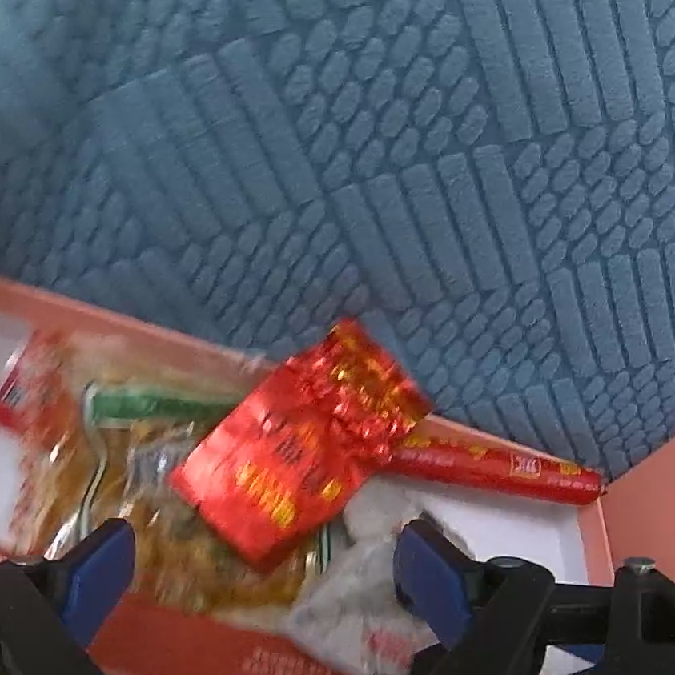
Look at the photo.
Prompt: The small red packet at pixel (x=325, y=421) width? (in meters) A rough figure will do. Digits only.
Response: 0.05

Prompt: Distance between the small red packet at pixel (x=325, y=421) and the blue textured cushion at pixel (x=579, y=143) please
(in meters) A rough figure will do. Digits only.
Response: 0.13

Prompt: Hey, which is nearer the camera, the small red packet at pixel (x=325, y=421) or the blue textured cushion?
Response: blue textured cushion

